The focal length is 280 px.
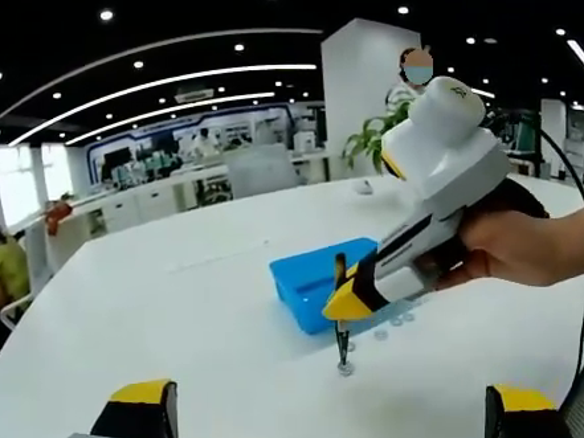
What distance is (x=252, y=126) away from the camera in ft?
17.12

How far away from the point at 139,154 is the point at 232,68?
2.29 meters

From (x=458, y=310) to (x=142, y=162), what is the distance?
5513 millimetres

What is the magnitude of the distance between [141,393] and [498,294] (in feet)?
1.38

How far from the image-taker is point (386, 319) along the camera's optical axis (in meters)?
0.31

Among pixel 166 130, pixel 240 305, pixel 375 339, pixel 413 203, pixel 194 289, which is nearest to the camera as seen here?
pixel 375 339

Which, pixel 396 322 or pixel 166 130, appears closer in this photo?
pixel 396 322

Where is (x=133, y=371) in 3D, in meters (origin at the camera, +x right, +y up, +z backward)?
(-0.208, -0.179, -0.270)

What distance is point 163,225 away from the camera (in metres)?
0.94

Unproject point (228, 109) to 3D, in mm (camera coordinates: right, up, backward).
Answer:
(-1280, 2143, -5056)

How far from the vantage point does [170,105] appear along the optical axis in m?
4.81

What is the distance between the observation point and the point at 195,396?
0.23 metres

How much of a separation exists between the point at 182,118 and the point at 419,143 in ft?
18.40

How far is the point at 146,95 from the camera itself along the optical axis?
177.02 inches

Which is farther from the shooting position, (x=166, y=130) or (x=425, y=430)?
(x=166, y=130)

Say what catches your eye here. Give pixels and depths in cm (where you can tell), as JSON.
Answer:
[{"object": "white table", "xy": [159, 305], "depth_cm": 41.8}, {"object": "tweezers", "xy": [344, 351], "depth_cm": 23.9}, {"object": "blue container", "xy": [305, 291]}]

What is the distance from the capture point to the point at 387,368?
237mm

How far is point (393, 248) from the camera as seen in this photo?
20.8cm
